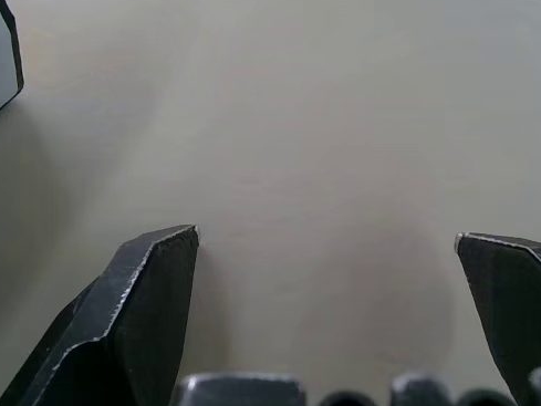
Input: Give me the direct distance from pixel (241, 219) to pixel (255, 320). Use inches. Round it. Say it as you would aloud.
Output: One inch
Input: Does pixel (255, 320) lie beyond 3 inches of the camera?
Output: Yes
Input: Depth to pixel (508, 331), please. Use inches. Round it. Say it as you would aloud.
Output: Three inches
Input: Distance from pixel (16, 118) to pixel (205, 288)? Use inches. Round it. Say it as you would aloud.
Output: Three inches
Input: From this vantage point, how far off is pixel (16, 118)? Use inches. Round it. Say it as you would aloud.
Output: Five inches
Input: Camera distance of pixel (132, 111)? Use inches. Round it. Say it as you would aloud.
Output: Five inches
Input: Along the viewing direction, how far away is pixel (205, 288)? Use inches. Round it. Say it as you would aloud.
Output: Four inches
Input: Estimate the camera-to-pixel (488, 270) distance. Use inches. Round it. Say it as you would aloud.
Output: Three inches
